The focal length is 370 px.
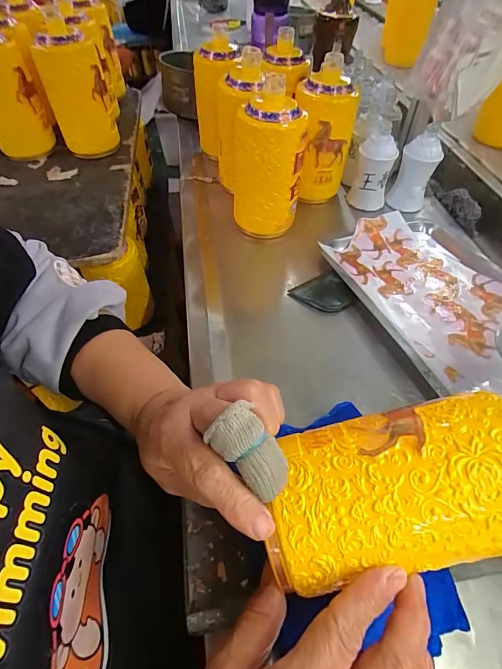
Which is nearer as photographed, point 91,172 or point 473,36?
point 473,36

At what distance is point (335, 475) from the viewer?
203mm

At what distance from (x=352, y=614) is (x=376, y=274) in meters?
0.394

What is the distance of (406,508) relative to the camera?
0.191 m

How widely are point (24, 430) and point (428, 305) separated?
43.8 centimetres

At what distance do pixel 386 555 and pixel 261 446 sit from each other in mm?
85

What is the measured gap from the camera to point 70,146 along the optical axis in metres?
0.617

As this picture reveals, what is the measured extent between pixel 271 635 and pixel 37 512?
147 mm

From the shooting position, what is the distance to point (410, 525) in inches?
7.48

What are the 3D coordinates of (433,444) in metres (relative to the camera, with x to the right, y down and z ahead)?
(0.099, 0.060, 0.201)

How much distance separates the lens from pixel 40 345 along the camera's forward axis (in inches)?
11.59

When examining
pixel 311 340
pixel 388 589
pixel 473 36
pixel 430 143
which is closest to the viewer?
pixel 388 589

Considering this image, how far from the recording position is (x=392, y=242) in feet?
1.726

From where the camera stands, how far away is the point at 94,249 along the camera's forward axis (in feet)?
1.540

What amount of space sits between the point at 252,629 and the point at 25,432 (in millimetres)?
175

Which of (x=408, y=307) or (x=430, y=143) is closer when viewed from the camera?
(x=408, y=307)

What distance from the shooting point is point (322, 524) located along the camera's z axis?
19.4 centimetres

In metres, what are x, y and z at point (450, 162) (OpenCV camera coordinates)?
(0.341, -0.294, 0.629)

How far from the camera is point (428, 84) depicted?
0.466 m

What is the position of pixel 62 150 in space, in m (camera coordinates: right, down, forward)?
(-0.320, -0.313, 0.619)

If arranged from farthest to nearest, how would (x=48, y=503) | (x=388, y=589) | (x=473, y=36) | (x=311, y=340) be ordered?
(x=311, y=340) > (x=473, y=36) > (x=48, y=503) > (x=388, y=589)

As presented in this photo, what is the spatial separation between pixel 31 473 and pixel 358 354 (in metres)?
0.666
